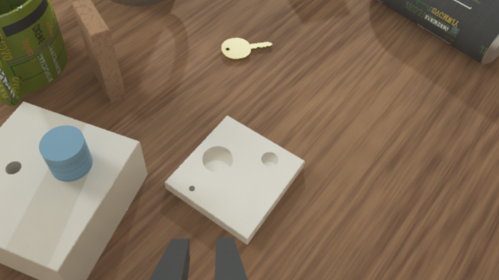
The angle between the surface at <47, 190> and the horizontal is 0 degrees.
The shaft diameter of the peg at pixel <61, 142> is 1.0 inches.
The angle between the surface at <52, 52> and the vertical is 2 degrees.
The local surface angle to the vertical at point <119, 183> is 0 degrees.
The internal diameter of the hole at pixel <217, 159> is 0.9 inches.
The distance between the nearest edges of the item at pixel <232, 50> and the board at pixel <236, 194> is 2.6 inches.
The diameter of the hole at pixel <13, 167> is 0.4 inches.
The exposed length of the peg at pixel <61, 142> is 0.9 inches.
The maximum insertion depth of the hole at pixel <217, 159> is 0.2 inches.
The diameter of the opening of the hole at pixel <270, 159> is 0.5 inches.
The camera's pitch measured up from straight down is 35 degrees.
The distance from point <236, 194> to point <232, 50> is 5.7 inches.
